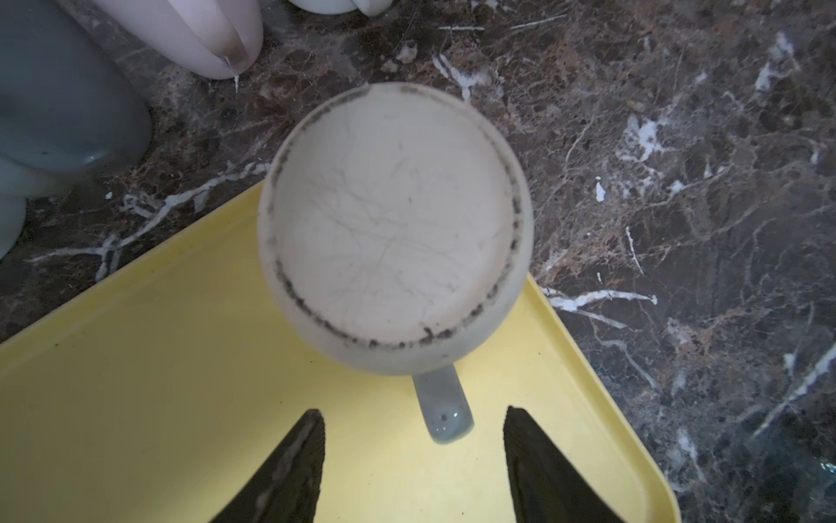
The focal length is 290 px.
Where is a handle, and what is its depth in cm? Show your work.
Position in the image: (445, 409)
Endpoints: (421, 412), (466, 398)
Size in the image = √((466 − 421)² + (412 − 398)²) = 47 px
Physical size ≈ 1.7 cm
Depth = focal length × physical size / size in the image = 290 × 1.7 / 47 = 10.5 cm
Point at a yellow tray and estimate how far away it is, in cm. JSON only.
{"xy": [163, 380], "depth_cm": 16.0}
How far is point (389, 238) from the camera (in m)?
0.08
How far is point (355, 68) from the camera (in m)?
0.19
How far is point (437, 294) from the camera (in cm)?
7.5
